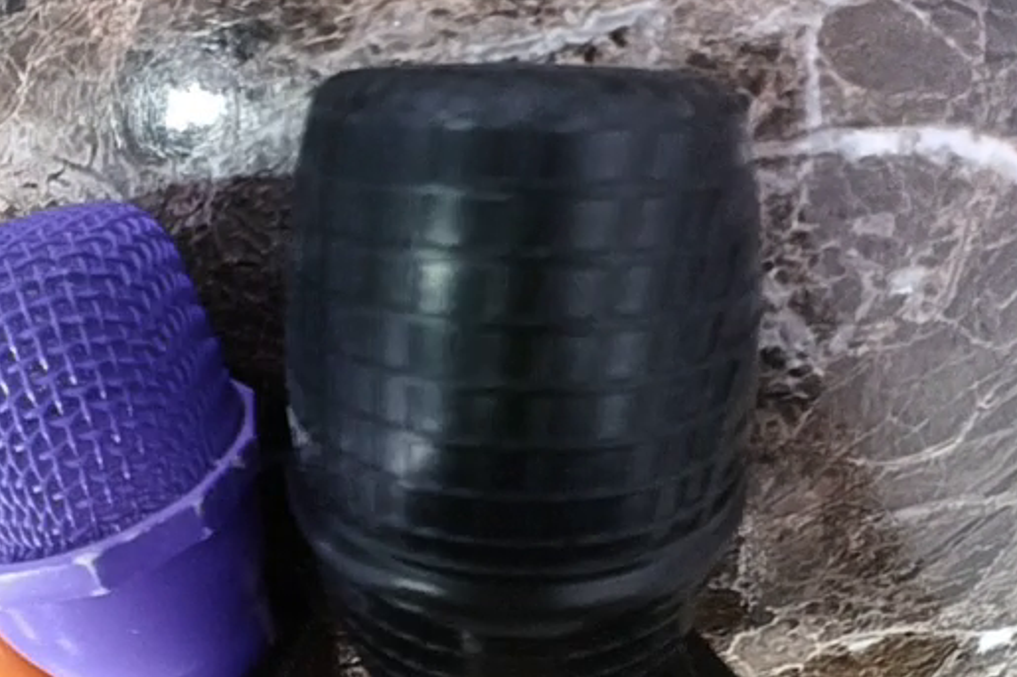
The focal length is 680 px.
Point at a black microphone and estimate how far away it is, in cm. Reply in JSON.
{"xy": [516, 405], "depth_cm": 4.8}
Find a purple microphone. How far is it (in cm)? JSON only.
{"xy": [62, 405], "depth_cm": 5.5}
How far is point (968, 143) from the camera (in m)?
0.071
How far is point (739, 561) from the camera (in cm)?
9.5
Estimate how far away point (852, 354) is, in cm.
8.2
